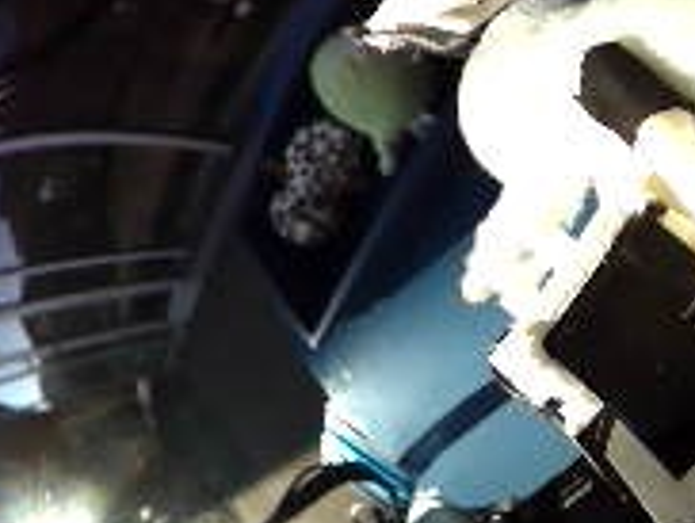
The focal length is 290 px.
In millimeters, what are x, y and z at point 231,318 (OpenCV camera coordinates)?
(-1013, 456, 2455)

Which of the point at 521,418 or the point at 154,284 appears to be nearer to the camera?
the point at 521,418

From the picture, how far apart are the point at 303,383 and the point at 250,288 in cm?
81.8

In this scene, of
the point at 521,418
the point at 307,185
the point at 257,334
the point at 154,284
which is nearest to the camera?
the point at 521,418

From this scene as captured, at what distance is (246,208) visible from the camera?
0.420 meters

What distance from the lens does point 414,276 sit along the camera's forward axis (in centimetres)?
33.6

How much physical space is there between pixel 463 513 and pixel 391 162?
1.650 ft

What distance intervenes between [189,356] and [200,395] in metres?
0.521

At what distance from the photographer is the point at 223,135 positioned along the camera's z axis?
74.31 inches

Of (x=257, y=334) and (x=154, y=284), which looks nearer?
(x=257, y=334)

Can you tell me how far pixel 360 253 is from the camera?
25.7 centimetres

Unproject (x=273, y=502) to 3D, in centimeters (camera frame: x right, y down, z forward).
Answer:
(-92.7, 244.5, 243.0)

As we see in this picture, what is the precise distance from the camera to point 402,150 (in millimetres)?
329

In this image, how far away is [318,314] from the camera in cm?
35.0

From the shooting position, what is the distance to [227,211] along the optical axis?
7.270 feet

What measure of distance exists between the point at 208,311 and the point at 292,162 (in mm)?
2908

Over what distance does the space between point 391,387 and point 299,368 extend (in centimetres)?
154.8

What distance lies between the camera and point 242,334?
231.0cm

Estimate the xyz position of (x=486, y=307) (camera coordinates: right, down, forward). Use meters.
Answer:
(0.142, 0.044, 0.274)

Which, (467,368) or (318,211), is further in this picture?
(318,211)

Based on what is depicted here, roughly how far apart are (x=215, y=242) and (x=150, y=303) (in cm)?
145.7

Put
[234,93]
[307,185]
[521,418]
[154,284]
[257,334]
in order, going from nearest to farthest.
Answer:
[521,418] → [307,185] → [234,93] → [257,334] → [154,284]

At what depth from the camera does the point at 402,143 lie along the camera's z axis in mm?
326
